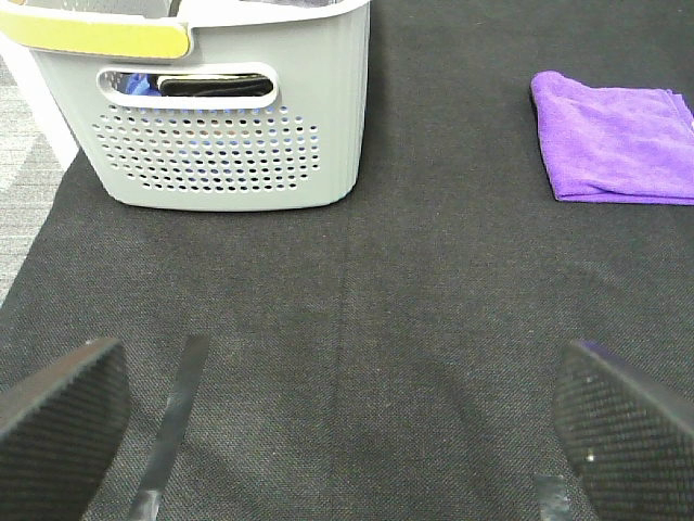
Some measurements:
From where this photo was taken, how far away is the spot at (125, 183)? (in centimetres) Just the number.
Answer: 45.0
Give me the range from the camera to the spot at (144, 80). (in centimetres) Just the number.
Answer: 43.9
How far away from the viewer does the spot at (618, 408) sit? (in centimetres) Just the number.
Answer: 9.0
